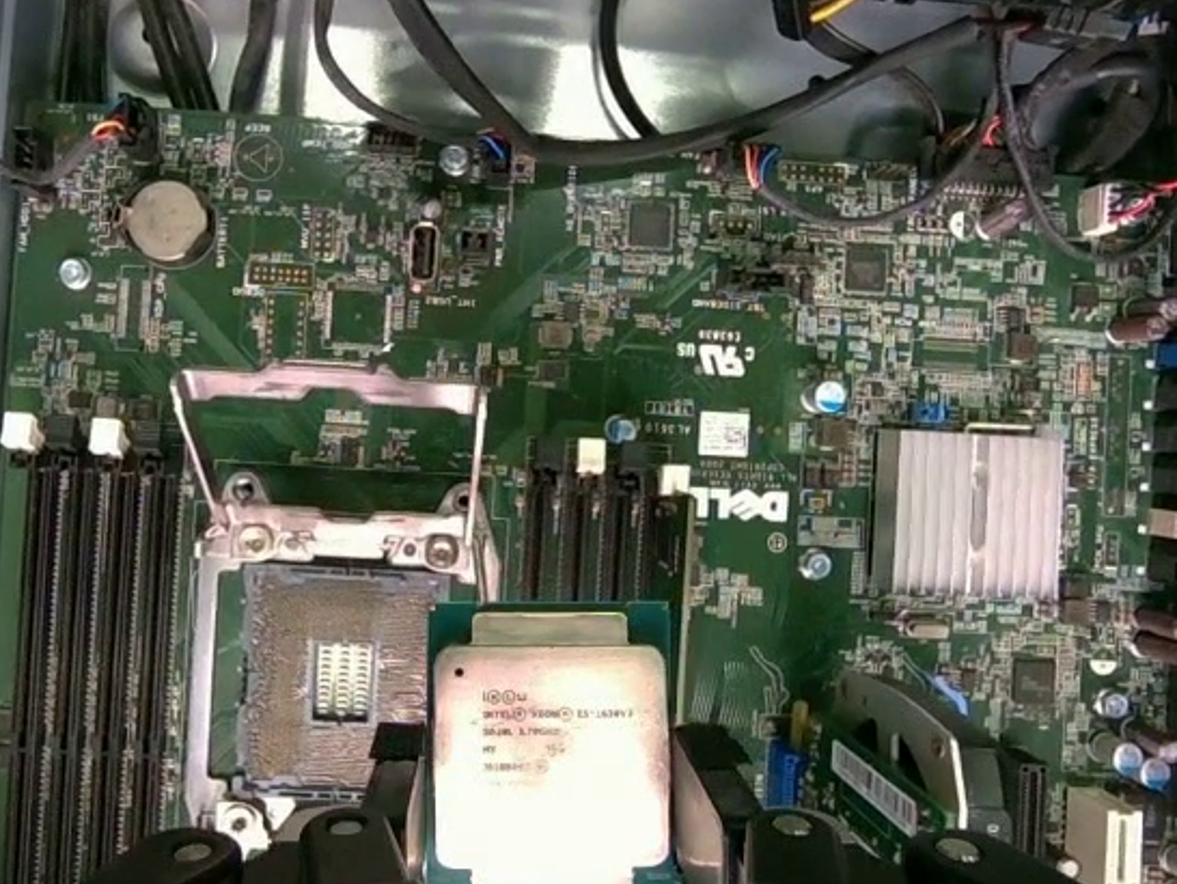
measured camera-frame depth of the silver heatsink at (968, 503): 21.0cm
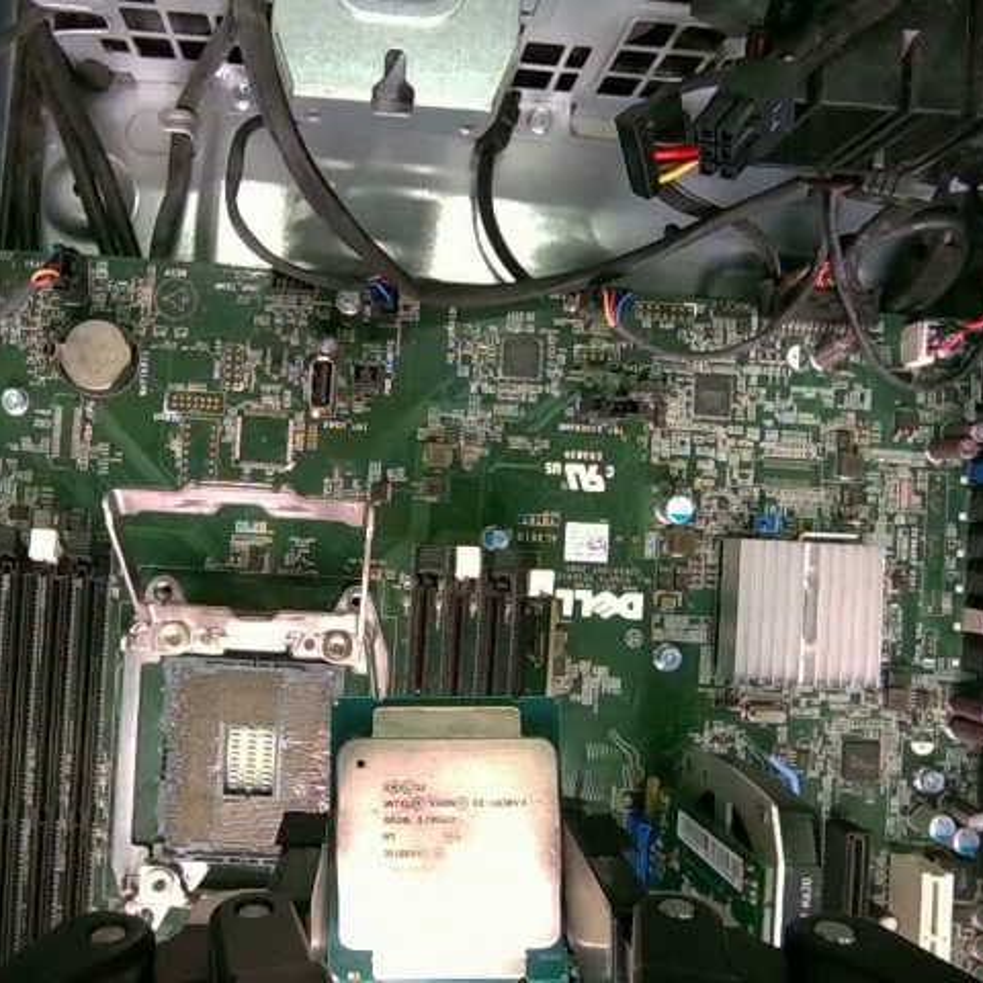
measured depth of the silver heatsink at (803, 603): 23.0cm
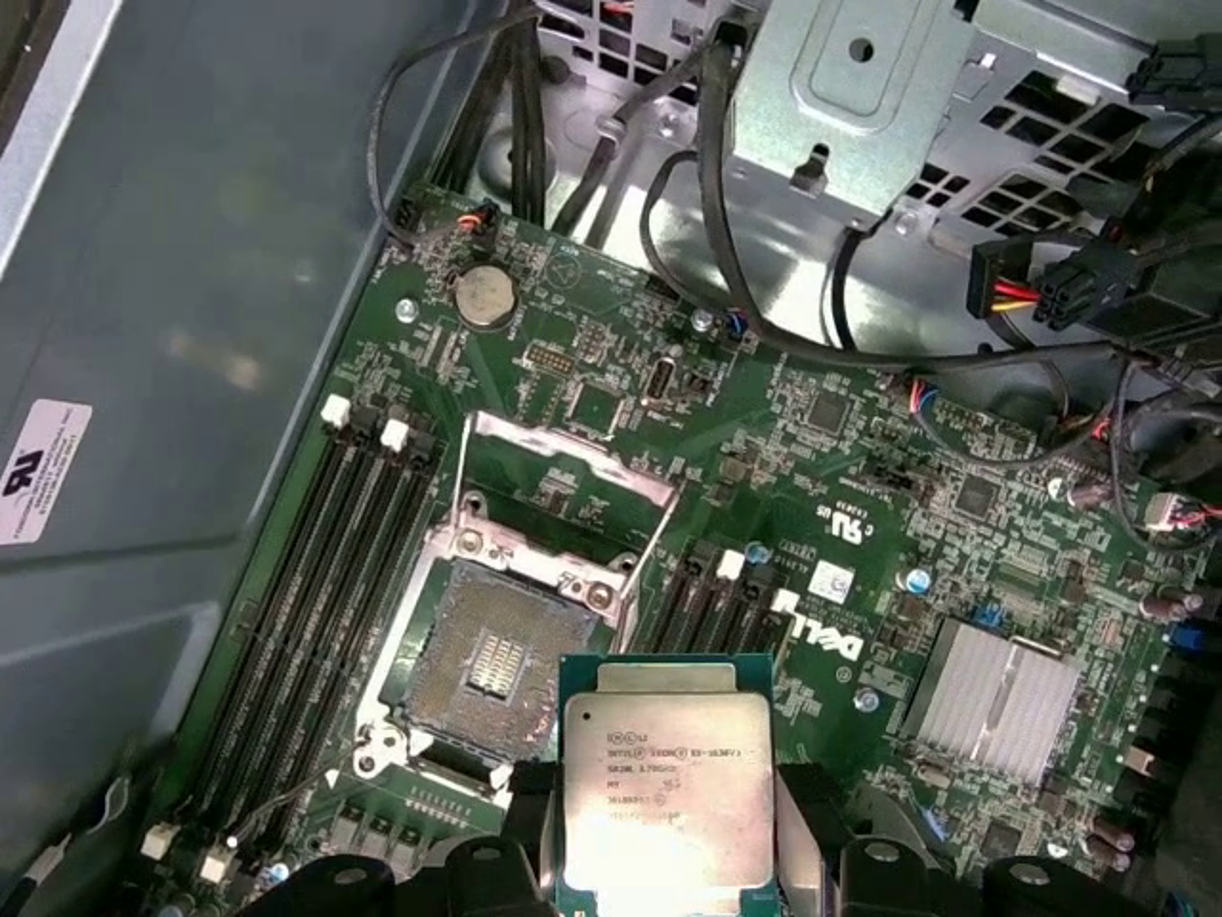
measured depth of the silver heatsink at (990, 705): 24.5cm
